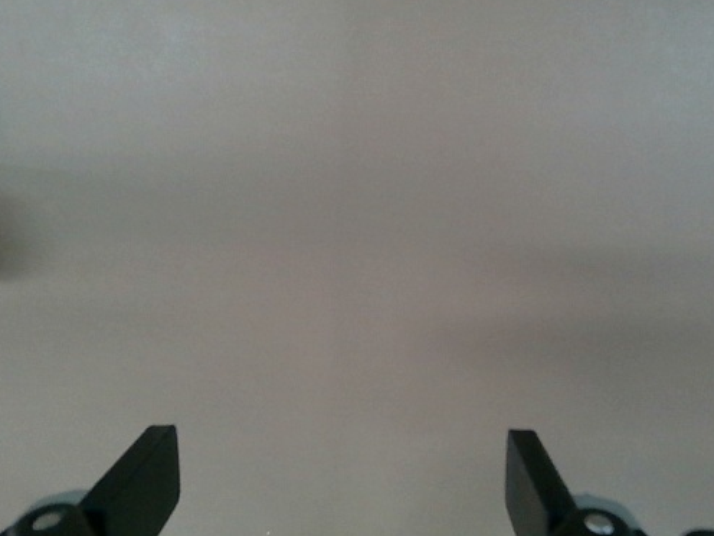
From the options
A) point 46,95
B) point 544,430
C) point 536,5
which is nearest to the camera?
point 536,5

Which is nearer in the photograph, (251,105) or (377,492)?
(251,105)

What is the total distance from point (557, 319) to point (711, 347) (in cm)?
17.5

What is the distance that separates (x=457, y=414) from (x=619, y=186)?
0.30m

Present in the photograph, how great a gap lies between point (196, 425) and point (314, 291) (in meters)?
0.21

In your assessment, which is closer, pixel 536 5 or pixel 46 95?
pixel 536 5

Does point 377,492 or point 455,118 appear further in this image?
point 377,492

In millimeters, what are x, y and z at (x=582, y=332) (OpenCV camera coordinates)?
(243, 69, 591)

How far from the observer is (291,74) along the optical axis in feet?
1.76

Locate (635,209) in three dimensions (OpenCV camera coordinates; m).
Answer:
(0.286, -0.060, 0.554)

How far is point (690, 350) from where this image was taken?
59.1 cm

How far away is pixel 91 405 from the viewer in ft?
2.10

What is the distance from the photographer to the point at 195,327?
1.999ft

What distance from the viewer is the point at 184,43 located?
53.4cm

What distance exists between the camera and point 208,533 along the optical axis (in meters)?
0.68

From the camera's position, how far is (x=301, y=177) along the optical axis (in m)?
0.56

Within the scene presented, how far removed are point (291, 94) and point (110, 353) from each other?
13.46 inches

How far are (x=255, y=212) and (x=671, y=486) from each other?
56.4 cm

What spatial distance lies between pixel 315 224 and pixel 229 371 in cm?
19.0

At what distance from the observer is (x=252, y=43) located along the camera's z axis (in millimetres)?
531

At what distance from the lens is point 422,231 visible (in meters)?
0.57

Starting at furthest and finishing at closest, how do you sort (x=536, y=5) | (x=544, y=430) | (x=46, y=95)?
1. (x=544, y=430)
2. (x=46, y=95)
3. (x=536, y=5)

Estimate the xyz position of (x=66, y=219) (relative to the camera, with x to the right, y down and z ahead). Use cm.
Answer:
(-29.8, -5.0, 58.4)
